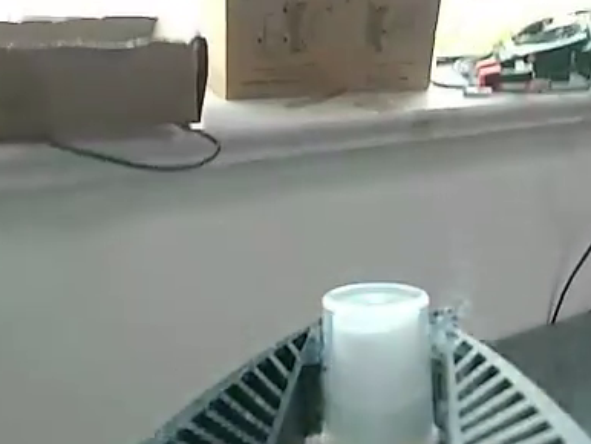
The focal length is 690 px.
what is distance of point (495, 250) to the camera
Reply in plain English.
Around 67.3 cm.
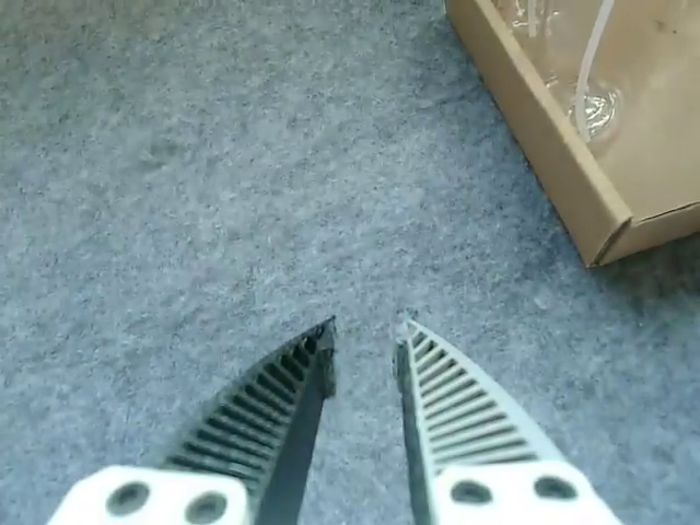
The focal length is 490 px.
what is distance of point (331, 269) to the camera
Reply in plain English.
Around 21.3 cm.
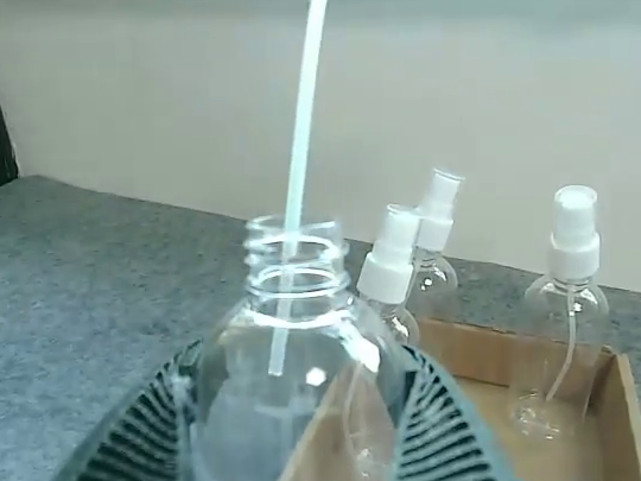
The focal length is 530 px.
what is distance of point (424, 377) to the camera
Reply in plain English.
Around 10.2 cm.
